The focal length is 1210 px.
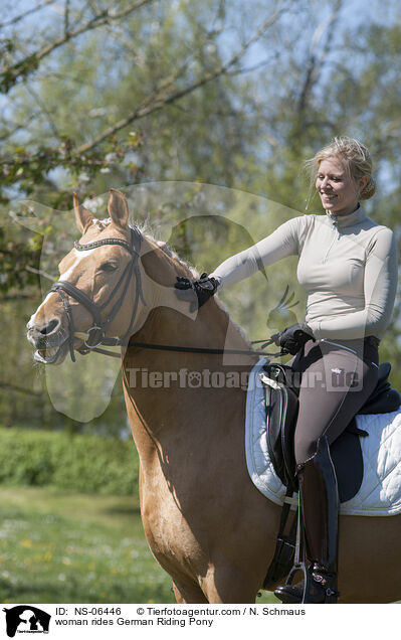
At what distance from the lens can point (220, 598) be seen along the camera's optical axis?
618 cm

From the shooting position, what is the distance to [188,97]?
103ft

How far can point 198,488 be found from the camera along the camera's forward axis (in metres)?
6.37

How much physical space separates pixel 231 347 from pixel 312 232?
0.83m

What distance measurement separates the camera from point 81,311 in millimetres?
6082

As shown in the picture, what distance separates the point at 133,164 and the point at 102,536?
17.0 m

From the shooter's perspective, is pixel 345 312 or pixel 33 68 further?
pixel 33 68

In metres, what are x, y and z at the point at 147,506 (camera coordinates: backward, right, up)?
(-6.73, -0.30, -1.03)

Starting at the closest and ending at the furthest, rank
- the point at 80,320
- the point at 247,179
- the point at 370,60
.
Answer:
the point at 80,320, the point at 247,179, the point at 370,60

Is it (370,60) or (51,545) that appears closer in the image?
(51,545)

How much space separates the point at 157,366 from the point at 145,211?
5.29 metres

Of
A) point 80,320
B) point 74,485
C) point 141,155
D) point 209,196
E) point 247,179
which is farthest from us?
point 74,485

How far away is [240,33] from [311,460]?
23715 mm

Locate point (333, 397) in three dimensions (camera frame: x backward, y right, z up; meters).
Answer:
(-6.35, 0.69, -0.41)

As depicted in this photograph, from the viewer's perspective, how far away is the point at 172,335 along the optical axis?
6699 mm

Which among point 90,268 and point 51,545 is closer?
point 90,268

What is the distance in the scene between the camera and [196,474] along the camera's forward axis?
6402 millimetres

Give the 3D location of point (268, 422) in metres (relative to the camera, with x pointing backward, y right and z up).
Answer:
(-6.59, 0.37, -0.55)

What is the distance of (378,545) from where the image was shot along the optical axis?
651 cm

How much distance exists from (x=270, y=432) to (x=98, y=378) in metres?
8.63

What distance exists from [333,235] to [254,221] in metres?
13.1

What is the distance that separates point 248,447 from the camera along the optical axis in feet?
21.2

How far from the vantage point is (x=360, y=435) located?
6.62 metres
